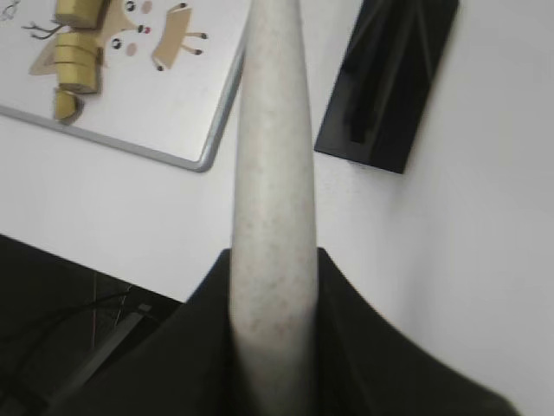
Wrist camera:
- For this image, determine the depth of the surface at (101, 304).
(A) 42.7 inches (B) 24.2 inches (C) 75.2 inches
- (A) 42.7 inches
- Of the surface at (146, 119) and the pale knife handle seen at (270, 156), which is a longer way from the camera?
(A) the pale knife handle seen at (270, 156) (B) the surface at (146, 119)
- (B) the surface at (146, 119)
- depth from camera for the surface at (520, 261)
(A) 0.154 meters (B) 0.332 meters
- (B) 0.332 meters
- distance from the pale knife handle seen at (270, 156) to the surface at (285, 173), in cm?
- 0.5 centimeters
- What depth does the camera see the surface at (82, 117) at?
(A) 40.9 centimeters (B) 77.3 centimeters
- (A) 40.9 centimeters
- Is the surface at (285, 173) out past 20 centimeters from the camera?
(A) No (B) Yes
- (A) No
